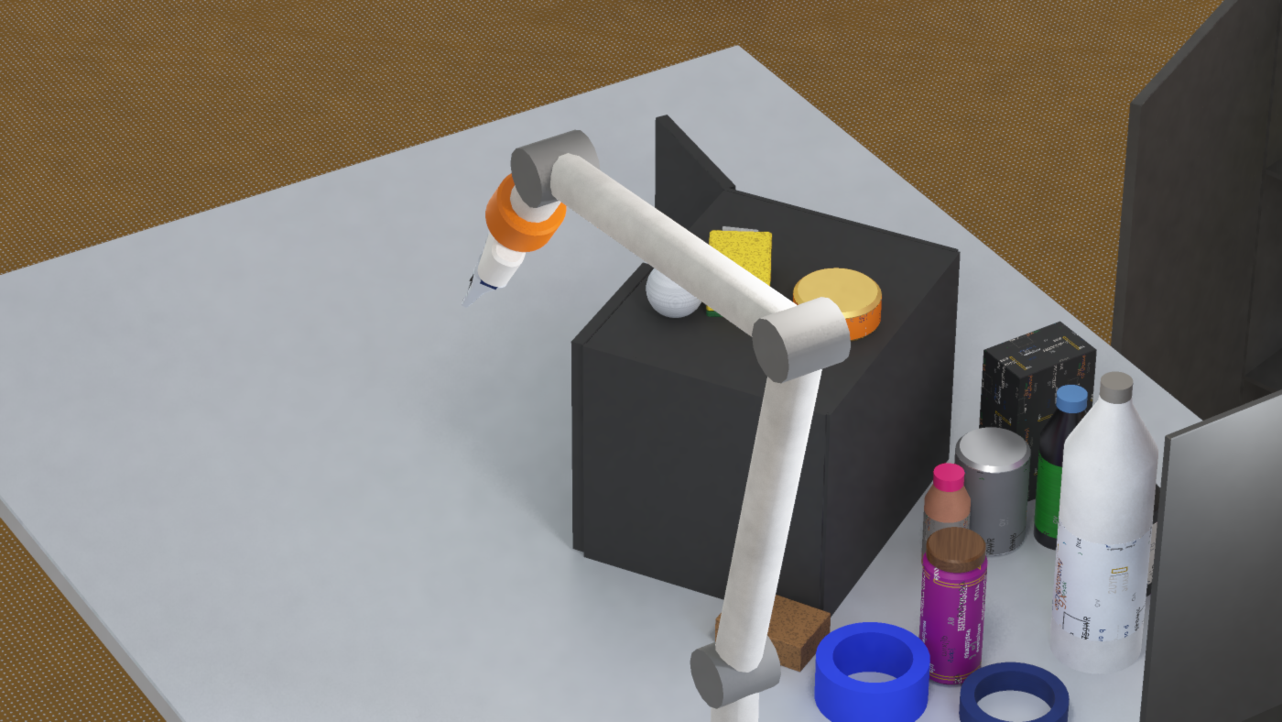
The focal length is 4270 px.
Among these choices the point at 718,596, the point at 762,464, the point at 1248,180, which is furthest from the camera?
the point at 1248,180

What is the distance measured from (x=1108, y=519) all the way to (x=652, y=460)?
45.1 centimetres

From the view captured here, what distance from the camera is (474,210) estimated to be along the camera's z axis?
186.94 inches

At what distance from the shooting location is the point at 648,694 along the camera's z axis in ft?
13.284

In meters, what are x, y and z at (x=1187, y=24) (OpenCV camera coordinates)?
(0.885, -0.545, 6.915)

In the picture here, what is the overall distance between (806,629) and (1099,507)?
1.038 feet

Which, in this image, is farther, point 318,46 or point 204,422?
point 318,46

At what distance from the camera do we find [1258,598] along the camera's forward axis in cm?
378.8

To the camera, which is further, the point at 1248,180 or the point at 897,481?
the point at 1248,180

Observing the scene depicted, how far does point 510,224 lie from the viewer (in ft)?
12.580

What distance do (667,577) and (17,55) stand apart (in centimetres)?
291.0

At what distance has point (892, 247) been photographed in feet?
13.864

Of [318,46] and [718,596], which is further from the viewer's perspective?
[318,46]

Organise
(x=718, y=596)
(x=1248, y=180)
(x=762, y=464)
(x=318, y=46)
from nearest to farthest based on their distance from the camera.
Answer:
1. (x=762, y=464)
2. (x=718, y=596)
3. (x=1248, y=180)
4. (x=318, y=46)

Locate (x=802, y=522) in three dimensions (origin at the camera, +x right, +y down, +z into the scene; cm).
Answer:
(15.4, 15.4, 407.1)

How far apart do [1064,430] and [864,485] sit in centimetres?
20.5

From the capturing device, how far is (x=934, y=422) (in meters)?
4.288

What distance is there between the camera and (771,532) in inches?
142.49

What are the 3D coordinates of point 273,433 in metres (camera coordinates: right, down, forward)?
(-0.379, 0.075, 4.396)

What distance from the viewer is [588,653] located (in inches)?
161.42

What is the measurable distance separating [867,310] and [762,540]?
507 mm

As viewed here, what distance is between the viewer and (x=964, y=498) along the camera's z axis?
4.164 meters

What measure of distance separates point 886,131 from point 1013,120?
20.2cm
